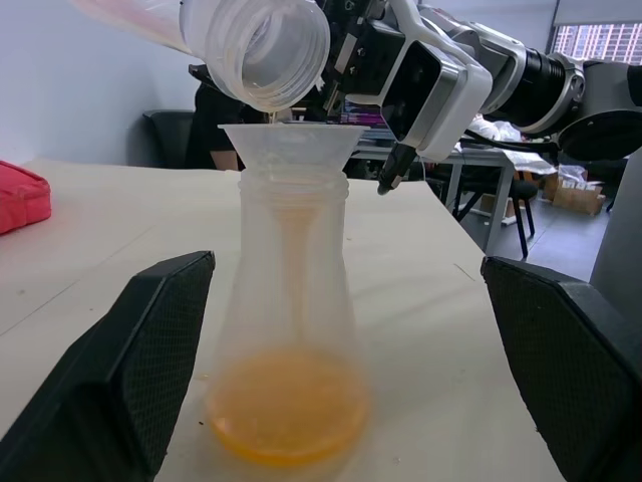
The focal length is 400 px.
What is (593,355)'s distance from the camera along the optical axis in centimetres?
6.2

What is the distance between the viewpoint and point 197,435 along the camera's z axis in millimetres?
191

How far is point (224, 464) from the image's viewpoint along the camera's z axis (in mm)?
178

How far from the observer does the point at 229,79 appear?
0.180m

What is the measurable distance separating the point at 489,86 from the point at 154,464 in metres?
0.180

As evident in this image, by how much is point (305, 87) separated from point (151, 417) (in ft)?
0.561

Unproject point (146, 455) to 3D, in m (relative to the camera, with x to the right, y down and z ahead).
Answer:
(-0.028, 0.035, 0.064)

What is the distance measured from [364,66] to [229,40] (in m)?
0.069

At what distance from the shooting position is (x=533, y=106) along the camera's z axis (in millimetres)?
287

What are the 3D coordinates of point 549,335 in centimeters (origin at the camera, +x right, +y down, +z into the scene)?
(4.2, 1.7, 7.2)

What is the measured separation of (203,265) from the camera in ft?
0.305

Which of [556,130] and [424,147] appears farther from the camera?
[556,130]

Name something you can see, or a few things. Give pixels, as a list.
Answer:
- funnel (292,146)

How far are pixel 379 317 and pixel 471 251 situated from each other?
0.202 m

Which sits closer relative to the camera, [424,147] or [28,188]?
[424,147]

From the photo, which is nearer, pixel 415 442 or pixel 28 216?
pixel 415 442

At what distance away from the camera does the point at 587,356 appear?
0.063m

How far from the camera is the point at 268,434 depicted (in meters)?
0.193
